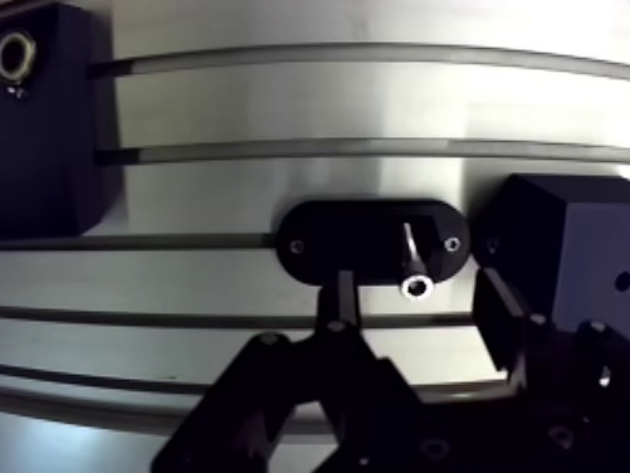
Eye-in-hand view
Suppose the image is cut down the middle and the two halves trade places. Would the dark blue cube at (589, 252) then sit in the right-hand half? No.
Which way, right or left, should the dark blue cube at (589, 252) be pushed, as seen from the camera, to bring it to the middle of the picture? Left.
